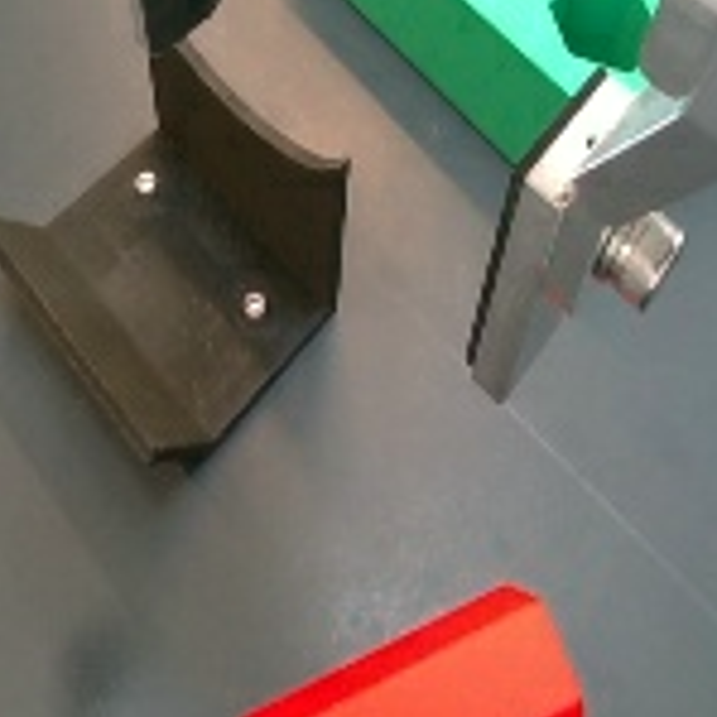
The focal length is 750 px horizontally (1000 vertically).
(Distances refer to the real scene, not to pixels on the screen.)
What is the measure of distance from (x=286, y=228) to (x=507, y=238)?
0.211m

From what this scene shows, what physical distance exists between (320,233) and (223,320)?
0.055m

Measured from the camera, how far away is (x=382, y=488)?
31.1 centimetres

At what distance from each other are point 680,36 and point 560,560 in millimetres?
233

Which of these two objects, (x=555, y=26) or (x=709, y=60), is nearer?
(x=709, y=60)

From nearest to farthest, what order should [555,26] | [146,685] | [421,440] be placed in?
1. [146,685]
2. [421,440]
3. [555,26]

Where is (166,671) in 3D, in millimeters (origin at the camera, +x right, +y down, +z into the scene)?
(-71, 86, 274)

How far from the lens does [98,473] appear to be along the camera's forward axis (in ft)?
0.990

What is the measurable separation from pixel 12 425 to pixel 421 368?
177 mm

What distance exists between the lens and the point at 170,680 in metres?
0.273

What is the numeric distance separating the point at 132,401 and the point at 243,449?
0.168 feet

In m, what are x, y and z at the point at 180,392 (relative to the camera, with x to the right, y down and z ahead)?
(-0.075, 0.011, 0.312)

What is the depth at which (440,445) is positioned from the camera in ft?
1.054

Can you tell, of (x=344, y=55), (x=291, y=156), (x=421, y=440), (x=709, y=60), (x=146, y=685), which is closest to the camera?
(x=709, y=60)

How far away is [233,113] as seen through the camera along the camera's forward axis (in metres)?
0.312

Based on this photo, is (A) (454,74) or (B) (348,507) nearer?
(B) (348,507)

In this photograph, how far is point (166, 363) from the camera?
1.042ft

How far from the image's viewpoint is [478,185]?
0.383 metres

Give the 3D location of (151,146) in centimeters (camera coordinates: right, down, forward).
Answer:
(-10.4, -8.0, 36.5)

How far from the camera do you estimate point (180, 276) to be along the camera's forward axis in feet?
1.101

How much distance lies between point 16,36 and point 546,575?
0.344 m

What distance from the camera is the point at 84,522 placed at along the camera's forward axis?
293 mm
